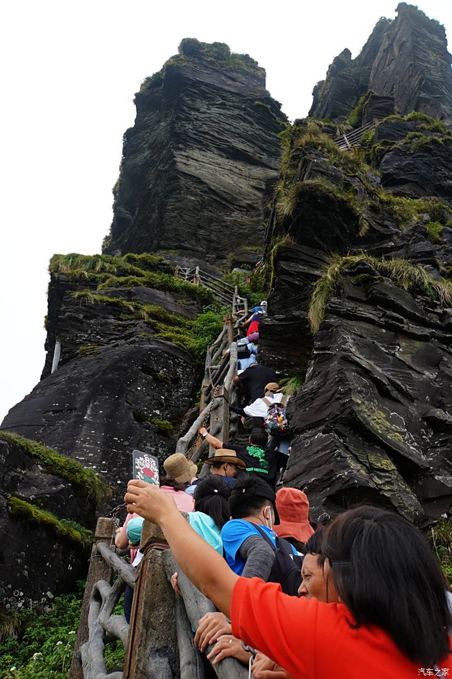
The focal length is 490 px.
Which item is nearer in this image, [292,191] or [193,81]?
[292,191]

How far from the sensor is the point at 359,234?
11250 millimetres

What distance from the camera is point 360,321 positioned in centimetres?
809

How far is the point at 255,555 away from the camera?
254cm

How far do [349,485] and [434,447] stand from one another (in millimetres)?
1794

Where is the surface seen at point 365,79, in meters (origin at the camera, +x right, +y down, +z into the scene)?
(11.27, -20.94, 39.53)

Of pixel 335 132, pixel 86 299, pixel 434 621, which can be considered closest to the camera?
pixel 434 621

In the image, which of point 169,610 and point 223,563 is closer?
point 223,563

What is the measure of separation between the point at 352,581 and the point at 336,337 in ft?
20.6

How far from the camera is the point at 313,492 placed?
5691mm

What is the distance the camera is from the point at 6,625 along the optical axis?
5.71m

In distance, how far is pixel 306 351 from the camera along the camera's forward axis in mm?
9922

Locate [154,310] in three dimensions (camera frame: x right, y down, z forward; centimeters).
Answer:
(-233, -93, 1584)

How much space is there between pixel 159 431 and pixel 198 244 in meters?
17.2

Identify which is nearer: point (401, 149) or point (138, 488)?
point (138, 488)

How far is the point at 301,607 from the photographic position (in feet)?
5.00

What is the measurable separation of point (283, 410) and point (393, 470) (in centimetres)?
192

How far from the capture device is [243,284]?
23078 millimetres

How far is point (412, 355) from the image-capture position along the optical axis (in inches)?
307

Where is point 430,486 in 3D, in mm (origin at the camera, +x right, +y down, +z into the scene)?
(2560, 1840, 6145)

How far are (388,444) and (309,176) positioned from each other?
782 centimetres

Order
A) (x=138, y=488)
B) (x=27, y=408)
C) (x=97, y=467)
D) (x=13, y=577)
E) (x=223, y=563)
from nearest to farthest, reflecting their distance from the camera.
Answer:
1. (x=223, y=563)
2. (x=138, y=488)
3. (x=13, y=577)
4. (x=97, y=467)
5. (x=27, y=408)

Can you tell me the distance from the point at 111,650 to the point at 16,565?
179cm
